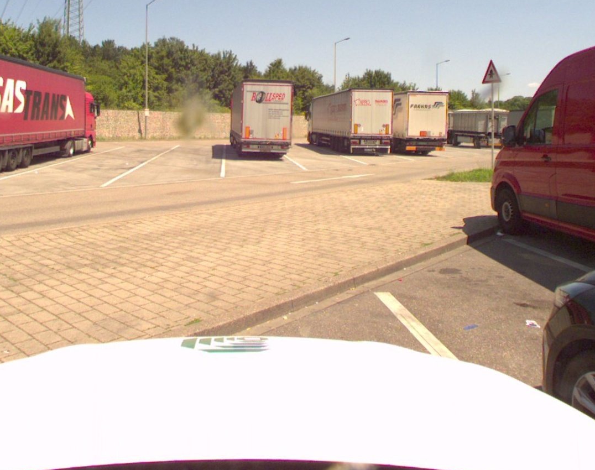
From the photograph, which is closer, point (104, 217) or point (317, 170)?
point (104, 217)

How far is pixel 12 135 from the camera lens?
1746cm

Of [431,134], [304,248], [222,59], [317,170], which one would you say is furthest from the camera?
[222,59]

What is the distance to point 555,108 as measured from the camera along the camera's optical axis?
281 inches

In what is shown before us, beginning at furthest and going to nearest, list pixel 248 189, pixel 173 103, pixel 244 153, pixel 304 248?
pixel 173 103 > pixel 244 153 > pixel 248 189 > pixel 304 248

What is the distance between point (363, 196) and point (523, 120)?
13.9ft

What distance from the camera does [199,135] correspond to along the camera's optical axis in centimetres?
5162

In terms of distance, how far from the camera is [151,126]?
4714cm

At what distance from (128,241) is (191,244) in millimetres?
823

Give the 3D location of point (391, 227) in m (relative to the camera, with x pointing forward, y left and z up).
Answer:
(8.42, -1.33, 0.14)

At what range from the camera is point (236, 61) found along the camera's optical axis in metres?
60.0

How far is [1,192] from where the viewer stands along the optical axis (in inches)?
520

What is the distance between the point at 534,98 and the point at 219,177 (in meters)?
12.1

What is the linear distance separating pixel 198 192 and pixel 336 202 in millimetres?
4474

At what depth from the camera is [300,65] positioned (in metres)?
71.5

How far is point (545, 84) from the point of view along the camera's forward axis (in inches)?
295

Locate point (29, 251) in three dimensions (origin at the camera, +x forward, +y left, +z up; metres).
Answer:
(6.04, 3.16, -0.21)

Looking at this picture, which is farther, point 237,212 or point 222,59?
point 222,59

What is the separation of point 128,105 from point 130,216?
41.6 meters

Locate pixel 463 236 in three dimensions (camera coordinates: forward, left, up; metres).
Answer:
(8.03, -2.23, 0.02)

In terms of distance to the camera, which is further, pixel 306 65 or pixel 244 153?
pixel 306 65

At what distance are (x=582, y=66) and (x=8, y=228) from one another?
8.21 m

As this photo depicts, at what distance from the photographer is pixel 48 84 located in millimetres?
20552
